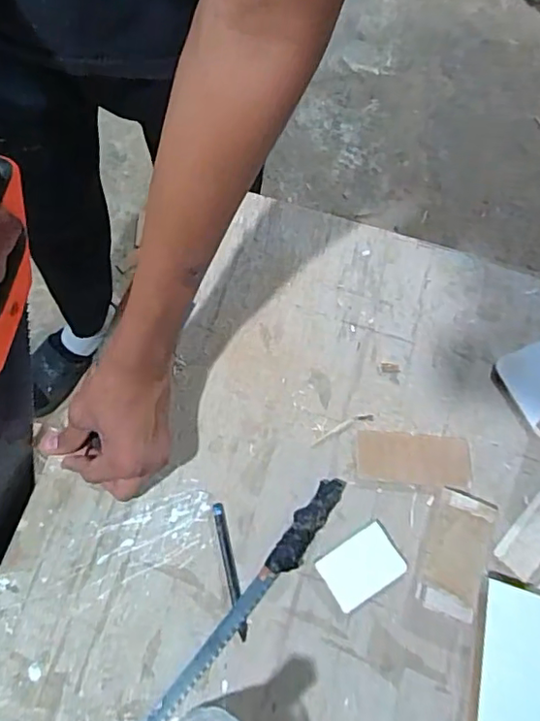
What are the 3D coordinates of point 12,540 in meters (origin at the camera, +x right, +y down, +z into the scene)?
(-0.223, 0.151, 0.495)

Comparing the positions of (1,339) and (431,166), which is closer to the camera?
(1,339)

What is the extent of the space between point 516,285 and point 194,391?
0.339 meters

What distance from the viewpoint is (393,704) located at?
0.503 meters

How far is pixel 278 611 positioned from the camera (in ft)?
1.676

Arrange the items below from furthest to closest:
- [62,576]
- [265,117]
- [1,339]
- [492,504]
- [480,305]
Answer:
1. [480,305]
2. [492,504]
3. [62,576]
4. [1,339]
5. [265,117]

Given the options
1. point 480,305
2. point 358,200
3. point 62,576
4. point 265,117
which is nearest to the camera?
point 265,117

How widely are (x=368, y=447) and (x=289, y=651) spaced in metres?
0.175

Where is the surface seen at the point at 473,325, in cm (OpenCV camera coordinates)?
(19.5, -4.0, 60.1)

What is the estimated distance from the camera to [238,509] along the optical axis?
528 millimetres

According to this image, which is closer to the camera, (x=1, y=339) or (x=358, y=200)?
(x=1, y=339)

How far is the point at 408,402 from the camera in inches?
22.47

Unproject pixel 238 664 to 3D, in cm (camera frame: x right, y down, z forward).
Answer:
(-3.0, 23.3, 49.6)

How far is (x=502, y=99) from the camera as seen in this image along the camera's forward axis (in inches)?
61.99

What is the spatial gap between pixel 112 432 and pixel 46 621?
168 millimetres

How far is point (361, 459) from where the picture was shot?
0.549 m

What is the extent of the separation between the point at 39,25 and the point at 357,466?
0.453 m

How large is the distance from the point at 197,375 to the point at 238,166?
0.257 metres

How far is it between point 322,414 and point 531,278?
0.855 feet

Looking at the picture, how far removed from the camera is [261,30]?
0.895 feet

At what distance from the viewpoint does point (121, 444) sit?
0.449 m

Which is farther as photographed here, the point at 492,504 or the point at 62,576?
the point at 492,504

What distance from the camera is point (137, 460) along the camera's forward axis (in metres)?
0.454
